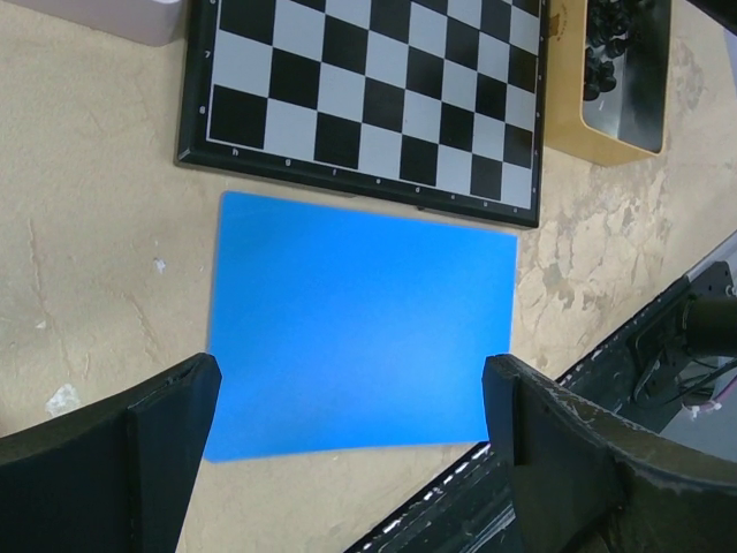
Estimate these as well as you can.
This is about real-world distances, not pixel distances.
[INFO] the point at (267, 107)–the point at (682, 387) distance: 50.6 cm.
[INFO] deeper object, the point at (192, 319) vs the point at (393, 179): The point at (393, 179).
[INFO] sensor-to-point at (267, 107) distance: 29.4 cm.
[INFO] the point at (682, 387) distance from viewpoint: 51.8 cm.
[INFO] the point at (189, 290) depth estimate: 28.8 cm.
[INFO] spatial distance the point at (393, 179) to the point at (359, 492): 21.7 cm.
